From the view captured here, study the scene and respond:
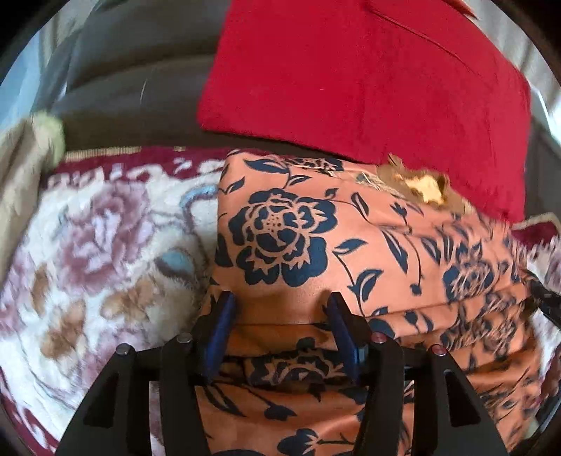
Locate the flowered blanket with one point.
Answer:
(105, 253)

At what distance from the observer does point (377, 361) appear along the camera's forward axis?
6.3cm

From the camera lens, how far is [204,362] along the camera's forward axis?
66 mm

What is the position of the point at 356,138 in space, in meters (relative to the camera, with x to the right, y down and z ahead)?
(0.107, -0.144, 0.262)

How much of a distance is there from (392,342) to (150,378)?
0.097m

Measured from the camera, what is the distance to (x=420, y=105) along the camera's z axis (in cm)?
23.4

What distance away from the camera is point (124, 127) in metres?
0.225

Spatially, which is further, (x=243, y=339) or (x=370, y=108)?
(x=370, y=108)

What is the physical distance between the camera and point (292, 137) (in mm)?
254

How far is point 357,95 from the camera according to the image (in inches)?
9.27

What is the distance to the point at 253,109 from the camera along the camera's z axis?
0.775 ft

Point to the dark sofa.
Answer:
[133, 87]

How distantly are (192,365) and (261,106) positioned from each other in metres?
0.277

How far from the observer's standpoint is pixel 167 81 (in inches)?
8.01

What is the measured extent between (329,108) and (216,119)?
0.493ft

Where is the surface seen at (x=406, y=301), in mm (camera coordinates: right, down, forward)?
(88, 42, 126)

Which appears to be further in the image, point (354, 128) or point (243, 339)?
point (354, 128)

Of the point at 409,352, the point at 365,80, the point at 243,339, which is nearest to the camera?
the point at 409,352

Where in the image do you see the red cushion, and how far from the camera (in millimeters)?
(368, 81), 225 millimeters

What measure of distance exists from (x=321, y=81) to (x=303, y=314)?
0.281 meters
